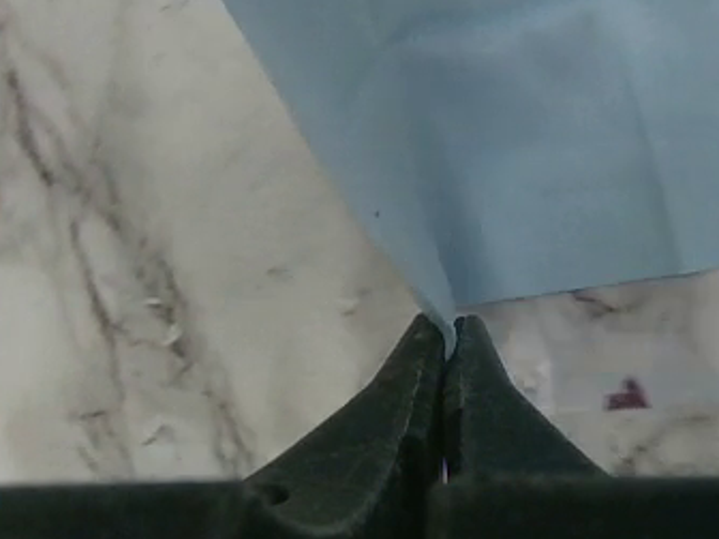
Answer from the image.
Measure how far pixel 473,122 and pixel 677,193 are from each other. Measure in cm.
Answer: 4.2 cm.
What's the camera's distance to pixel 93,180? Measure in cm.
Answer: 22.0 cm.
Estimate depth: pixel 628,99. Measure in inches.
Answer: 6.1 in.
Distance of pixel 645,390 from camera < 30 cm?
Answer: Yep.
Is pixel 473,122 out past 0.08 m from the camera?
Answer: Yep.
